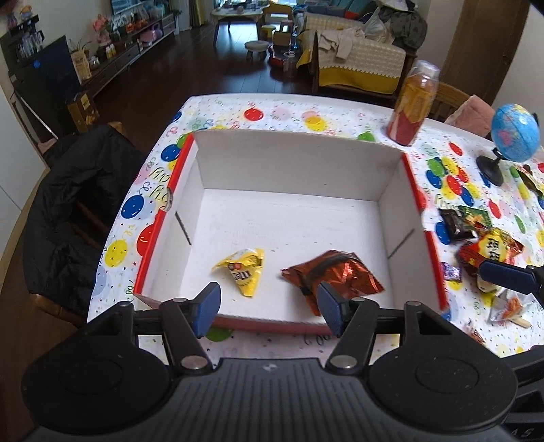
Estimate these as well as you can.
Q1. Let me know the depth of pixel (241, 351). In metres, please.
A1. 0.26 m.

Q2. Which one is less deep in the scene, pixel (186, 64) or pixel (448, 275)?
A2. Pixel (448, 275).

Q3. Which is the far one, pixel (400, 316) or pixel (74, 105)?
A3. Pixel (74, 105).

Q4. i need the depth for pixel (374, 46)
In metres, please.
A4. 1.42 m.

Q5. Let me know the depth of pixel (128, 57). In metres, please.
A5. 2.09 m.

